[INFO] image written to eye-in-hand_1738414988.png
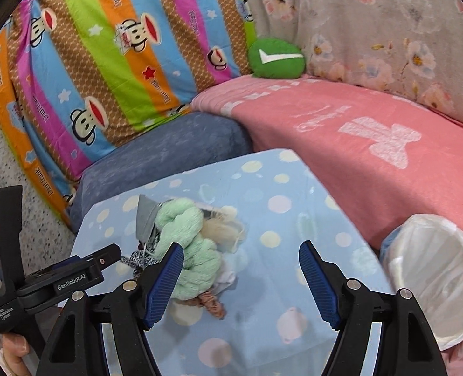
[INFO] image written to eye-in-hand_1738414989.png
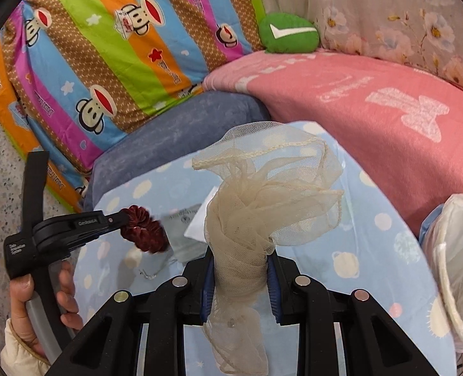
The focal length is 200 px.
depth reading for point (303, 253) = 23.3 centimeters
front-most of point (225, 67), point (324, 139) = point (324, 139)
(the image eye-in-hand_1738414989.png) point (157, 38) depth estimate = 65.0 centimeters
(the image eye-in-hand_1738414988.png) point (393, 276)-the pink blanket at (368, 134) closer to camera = point (393, 276)
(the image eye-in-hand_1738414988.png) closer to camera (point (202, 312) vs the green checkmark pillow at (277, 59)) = point (202, 312)
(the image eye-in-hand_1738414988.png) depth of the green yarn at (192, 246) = 24.4 centimeters
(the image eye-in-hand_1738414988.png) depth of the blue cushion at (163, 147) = 74.8 centimeters
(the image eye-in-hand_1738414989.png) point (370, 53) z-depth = 64.6 centimeters
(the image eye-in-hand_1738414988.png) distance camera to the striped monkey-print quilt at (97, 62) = 57.2 centimeters
